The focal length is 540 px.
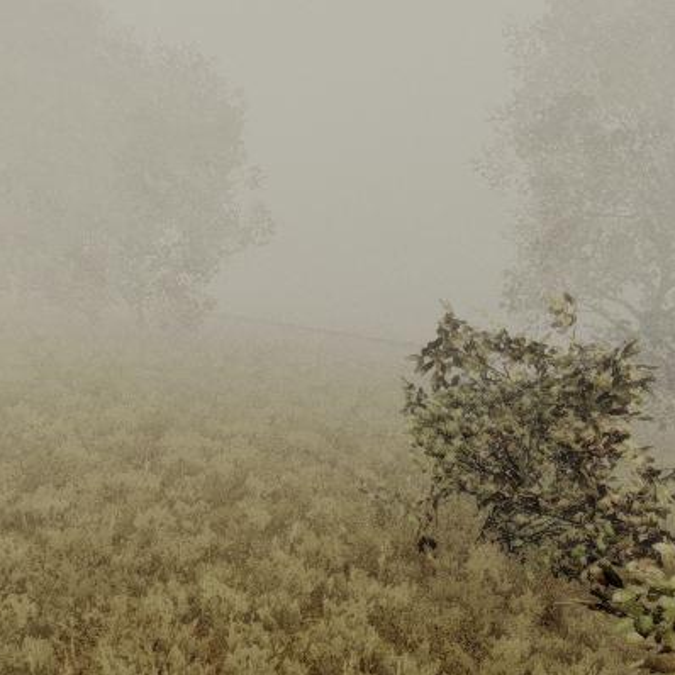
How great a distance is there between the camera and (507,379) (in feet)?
20.8

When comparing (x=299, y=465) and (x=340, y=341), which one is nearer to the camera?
(x=299, y=465)

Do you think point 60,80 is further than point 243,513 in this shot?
Yes

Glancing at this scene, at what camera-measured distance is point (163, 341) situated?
21.3 metres

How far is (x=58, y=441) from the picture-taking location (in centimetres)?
897

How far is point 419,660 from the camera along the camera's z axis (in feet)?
16.3

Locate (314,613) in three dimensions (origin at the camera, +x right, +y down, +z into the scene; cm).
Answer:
(-27, 307, 578)

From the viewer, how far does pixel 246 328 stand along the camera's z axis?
109 feet

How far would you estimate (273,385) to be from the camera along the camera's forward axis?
16790 millimetres

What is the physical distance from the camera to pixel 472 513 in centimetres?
857

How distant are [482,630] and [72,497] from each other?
522 cm

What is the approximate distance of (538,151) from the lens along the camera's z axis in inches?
703

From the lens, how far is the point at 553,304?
6561 millimetres

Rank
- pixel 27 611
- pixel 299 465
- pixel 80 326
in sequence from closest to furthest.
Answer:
pixel 27 611 → pixel 299 465 → pixel 80 326

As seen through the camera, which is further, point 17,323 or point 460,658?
point 17,323

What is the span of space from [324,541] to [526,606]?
2400mm

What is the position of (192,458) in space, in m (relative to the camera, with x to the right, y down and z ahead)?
(-2.57, 2.15, 9.20)

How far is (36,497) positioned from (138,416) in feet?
13.1

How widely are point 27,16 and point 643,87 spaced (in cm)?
2343

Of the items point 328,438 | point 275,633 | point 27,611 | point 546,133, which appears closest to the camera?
point 27,611

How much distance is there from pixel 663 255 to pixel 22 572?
20.5 metres

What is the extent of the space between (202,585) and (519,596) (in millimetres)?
3919

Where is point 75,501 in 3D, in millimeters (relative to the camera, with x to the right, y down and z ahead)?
(-3453, 2164, 6733)
